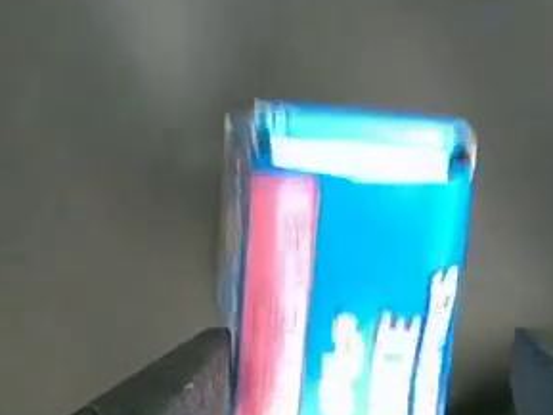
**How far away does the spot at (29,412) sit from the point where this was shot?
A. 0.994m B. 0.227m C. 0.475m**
B

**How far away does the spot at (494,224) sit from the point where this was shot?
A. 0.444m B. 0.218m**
B

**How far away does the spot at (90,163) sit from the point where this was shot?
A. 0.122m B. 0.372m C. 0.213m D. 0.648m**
C

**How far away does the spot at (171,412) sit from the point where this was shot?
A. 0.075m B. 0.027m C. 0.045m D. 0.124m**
A

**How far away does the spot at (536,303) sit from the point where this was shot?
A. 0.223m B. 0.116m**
A

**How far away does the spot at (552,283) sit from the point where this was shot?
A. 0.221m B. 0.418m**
A

